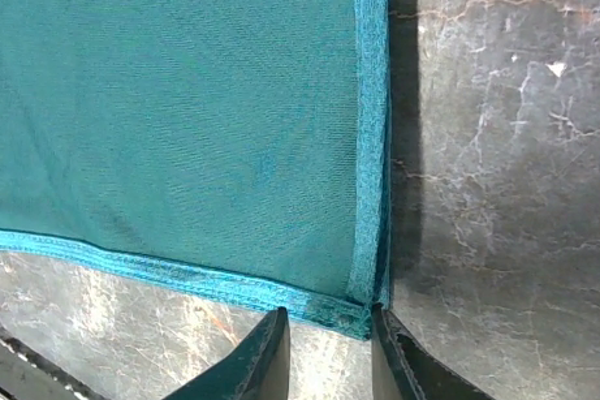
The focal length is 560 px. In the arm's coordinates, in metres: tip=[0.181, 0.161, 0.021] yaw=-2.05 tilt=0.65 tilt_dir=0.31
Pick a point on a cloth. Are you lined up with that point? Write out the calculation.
Cloth: at (121, 95)
Going straight down, the gripper lands at: (350, 300)
Error right in the picture ~ -0.083 m
Error up in the picture ~ 0.048 m
Picture right, in the arm's axes = (cos(yaw), sin(yaw)) = (cos(-2.05), sin(-2.05)) = (-0.461, -0.887)
Picture up, in the arm's axes = (-sin(yaw), cos(yaw)) = (0.887, -0.461)
Move = error right * picture right + error up * picture up = -0.083 * (-0.461, -0.887) + 0.048 * (0.887, -0.461) = (0.081, 0.051) m
New position = tip + move = (0.181, 0.161) + (0.081, 0.051) = (0.262, 0.212) m
Length of the move = sqrt(0.081**2 + 0.051**2) = 0.096 m
Lined up (within 0.02 m)? 0.096 >= 0.02, so no
